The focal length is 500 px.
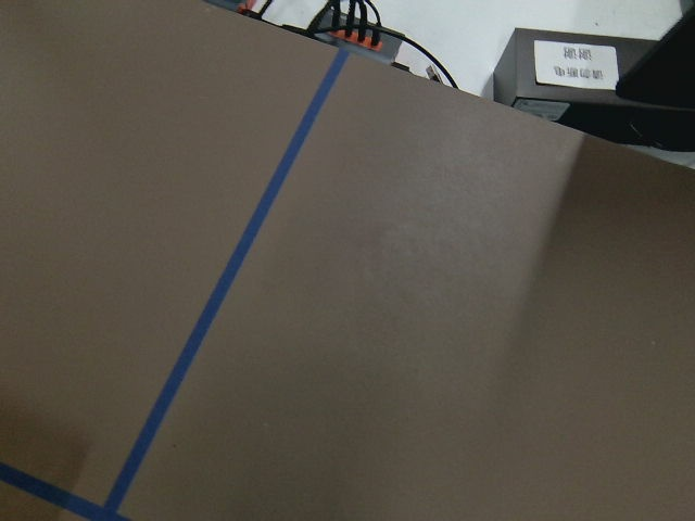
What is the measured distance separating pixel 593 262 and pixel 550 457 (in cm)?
14.9

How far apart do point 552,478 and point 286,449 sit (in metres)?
0.183

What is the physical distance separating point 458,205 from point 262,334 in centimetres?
18.2

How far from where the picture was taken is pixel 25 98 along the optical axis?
1.356 ft

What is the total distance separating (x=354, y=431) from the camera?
34.7 centimetres

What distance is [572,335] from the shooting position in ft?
1.211

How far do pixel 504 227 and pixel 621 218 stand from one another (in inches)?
3.73

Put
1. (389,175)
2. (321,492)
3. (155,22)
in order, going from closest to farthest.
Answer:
(321,492)
(389,175)
(155,22)

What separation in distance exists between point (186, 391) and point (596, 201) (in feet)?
1.133

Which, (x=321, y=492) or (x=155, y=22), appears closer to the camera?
(x=321, y=492)

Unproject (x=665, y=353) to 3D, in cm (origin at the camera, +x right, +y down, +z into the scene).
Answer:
(23.3, 7.0, 36.7)

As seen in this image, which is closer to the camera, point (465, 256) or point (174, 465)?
point (174, 465)

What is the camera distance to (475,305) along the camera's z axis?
0.374 m

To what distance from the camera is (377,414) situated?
35.0 cm

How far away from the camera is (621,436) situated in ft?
1.149

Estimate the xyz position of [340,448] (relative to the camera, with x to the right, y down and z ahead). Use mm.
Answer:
(-5, 131, 344)

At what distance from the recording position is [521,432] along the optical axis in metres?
0.350

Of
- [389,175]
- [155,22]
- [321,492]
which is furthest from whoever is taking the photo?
[155,22]

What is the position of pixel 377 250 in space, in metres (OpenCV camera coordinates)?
(0.023, -0.006, 0.384)

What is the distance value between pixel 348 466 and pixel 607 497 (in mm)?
177

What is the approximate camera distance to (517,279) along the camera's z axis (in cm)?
38.0

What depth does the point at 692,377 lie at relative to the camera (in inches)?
14.28

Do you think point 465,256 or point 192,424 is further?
point 465,256
